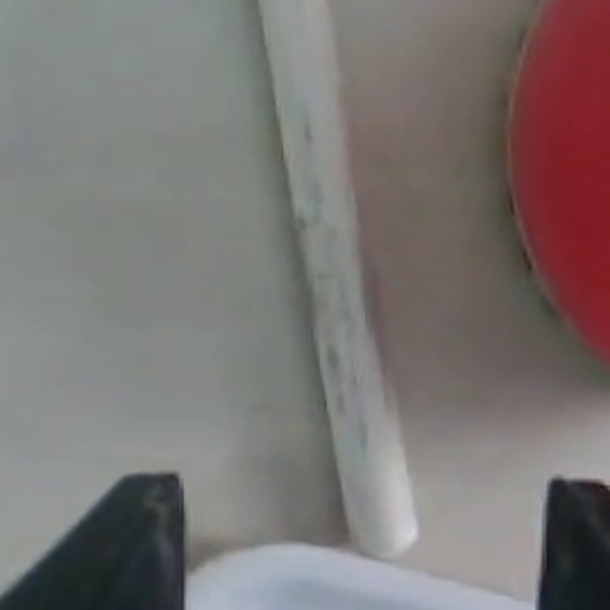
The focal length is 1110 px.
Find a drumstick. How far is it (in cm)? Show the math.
Location: (366, 413)
Opposite edges: (286, 165), (348, 155)
Apparent span = √((348 − 286)² + (165 − 155)²) = 63 px
Physical span ≈ 1.4 cm
Depth = focal length × physical span ÷ apparent span = 1110 × 1.4 ÷ 63 = 24.7 cm
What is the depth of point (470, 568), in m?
0.242
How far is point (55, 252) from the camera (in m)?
0.213
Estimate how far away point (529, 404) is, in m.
0.248
